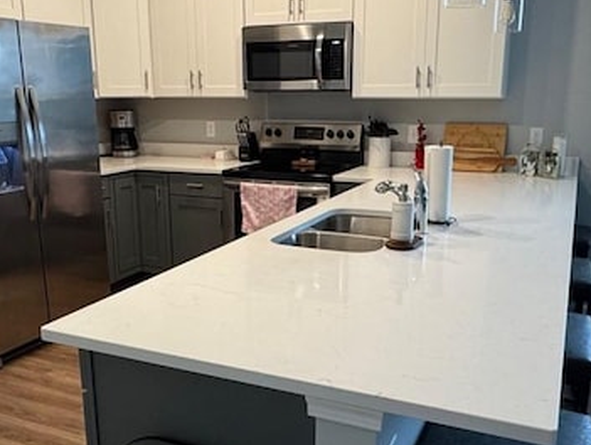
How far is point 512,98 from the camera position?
3876 mm

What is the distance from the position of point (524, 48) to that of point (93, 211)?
2807 millimetres

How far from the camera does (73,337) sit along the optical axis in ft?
4.32

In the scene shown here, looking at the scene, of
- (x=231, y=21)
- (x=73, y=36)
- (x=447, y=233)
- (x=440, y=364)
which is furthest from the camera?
(x=231, y=21)

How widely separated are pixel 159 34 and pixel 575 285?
3.24 m

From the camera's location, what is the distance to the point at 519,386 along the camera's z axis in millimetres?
1090

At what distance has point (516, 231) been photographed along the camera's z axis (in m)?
2.26

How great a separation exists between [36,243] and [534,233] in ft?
8.44

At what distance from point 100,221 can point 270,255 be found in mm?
2218

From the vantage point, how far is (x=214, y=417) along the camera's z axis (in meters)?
1.39

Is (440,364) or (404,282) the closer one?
(440,364)

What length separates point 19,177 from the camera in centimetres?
325

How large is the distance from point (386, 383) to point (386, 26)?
10.2 feet

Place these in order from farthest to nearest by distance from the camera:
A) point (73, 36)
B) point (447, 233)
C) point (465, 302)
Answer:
1. point (73, 36)
2. point (447, 233)
3. point (465, 302)

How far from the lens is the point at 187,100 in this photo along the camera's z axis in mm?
4825

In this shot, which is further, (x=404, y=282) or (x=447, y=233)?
(x=447, y=233)

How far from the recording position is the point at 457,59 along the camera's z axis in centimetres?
368

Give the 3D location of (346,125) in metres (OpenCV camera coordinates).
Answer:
(0.34, -0.66, 4.23)

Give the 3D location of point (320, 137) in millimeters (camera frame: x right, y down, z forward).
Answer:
(173, -587, 4312)

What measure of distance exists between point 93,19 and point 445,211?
3082 millimetres

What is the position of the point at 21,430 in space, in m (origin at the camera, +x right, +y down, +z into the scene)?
(-1.19, 0.91, 2.60)

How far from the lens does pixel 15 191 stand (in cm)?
323

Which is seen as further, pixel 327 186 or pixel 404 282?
pixel 327 186
